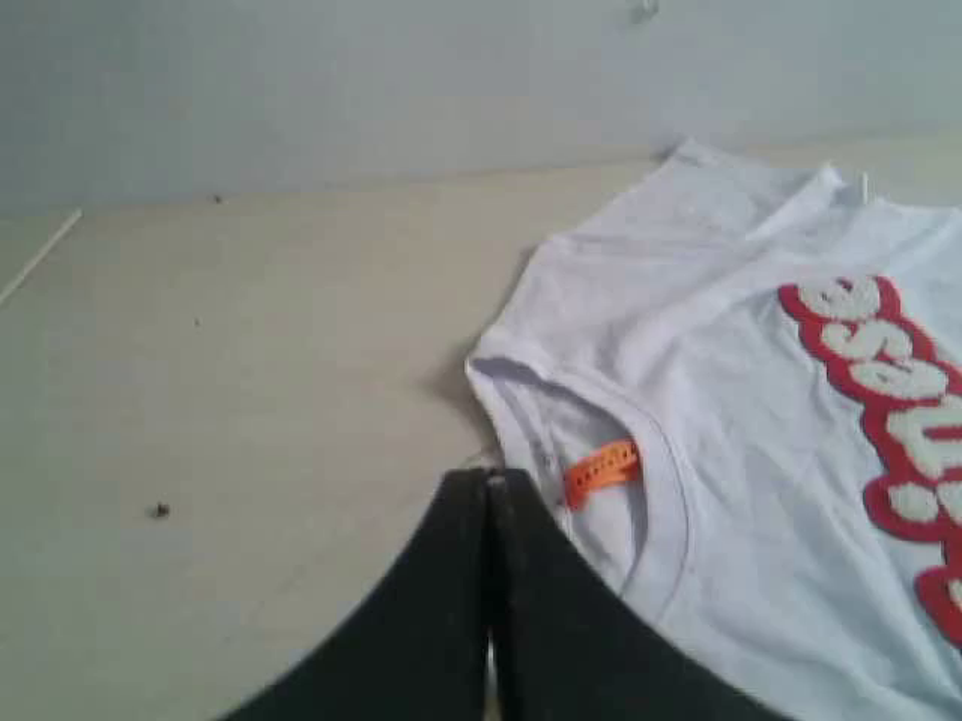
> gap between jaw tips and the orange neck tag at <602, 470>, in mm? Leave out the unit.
243
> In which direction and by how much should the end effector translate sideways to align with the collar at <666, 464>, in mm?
90 to the right
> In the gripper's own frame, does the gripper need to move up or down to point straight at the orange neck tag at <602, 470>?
down
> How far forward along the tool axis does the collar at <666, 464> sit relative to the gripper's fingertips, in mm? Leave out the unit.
212
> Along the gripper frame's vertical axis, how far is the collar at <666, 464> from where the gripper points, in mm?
117 down
